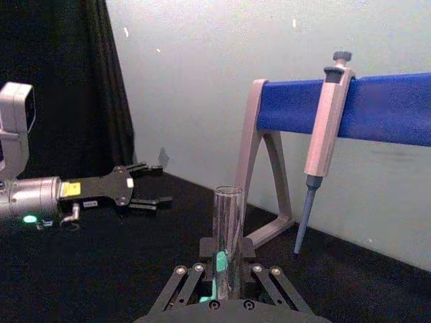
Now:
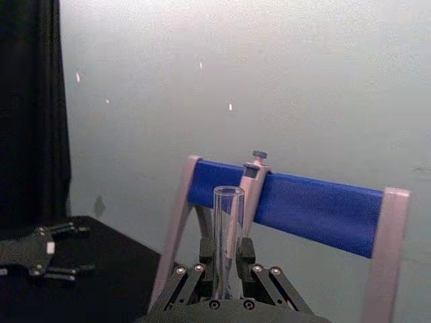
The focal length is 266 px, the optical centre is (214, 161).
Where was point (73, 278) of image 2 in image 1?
[155, 208]
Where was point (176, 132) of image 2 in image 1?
[233, 66]
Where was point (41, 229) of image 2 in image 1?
[119, 168]
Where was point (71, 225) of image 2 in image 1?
[144, 164]
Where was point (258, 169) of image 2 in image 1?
[343, 72]
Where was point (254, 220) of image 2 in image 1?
[338, 135]
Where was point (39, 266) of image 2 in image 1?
[123, 197]
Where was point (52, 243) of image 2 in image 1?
[131, 180]
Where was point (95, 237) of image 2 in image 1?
[165, 185]
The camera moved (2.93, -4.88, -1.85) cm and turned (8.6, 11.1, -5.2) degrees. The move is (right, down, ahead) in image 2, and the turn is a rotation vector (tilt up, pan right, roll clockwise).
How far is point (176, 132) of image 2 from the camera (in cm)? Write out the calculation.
In image 1: (233, 66)
Lens distortion: small
Corrected for the turn = (233, 66) rotated by (-8.6, -11.1, 5.2) degrees = (188, 109)
Disparity in y = 109 - 132 = -23 px
Pixels from centre = 109 - 161 = -52 px
Depth = (focal length * move down - pixels from centre * move ahead) / disparity = (266 * (-4.88) - (-52) * (-1.85)) / (-23) = (-1298.08 - 96.2) / (-23) = -1394.28 / (-23) = 60.6 cm
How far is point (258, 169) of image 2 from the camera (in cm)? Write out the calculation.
In image 1: (343, 72)
Lens distortion: small
Corrected for the turn = (343, 72) rotated by (-8.6, -11.1, 5.2) degrees = (286, 128)
Disparity in y = 128 - 169 = -41 px
Pixels from centre = 128 - 161 = -33 px
Depth = (focal length * move down - pixels from centre * move ahead) / disparity = (266 * (-4.88) - (-33) * (-1.85)) / (-41) = (-1298.08 - 61.05) / (-41) = -1359.13 / (-41) = 33.1 cm
